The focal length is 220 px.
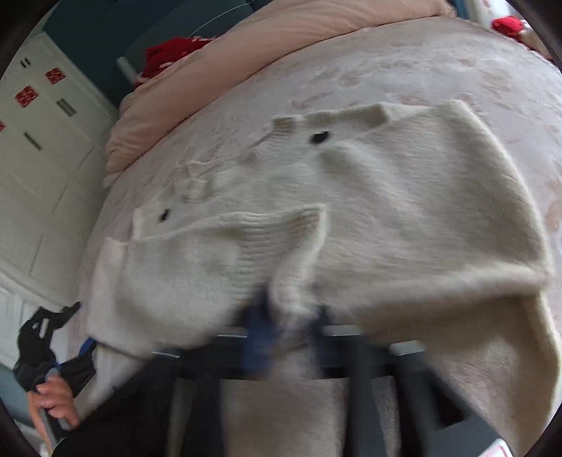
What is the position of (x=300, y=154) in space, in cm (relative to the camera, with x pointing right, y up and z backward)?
(1.7, 7.8, -20.0)

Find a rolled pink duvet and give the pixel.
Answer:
[281,46]

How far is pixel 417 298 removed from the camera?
96mm

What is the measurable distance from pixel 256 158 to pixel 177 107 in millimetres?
510

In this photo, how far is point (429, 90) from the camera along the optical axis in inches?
7.23

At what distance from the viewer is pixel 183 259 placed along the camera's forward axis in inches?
7.26

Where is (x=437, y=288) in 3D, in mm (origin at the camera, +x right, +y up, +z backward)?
(82, -28, -92)

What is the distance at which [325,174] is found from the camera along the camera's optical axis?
0.170 meters

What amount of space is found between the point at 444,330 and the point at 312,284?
0.085 meters

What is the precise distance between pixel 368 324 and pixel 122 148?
87.7cm

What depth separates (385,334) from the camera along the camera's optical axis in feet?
0.339

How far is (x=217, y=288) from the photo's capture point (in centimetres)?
15.4

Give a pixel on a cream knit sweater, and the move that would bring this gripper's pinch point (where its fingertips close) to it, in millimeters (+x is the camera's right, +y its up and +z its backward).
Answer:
(404, 211), offset (79, 52, 2)

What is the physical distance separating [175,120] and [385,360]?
2.414 ft

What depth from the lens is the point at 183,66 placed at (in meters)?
0.486

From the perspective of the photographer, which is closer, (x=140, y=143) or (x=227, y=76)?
(x=227, y=76)

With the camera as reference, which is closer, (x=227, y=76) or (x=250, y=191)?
(x=250, y=191)

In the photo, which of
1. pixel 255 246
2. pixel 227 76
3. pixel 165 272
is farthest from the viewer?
pixel 227 76

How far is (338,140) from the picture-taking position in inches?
7.22
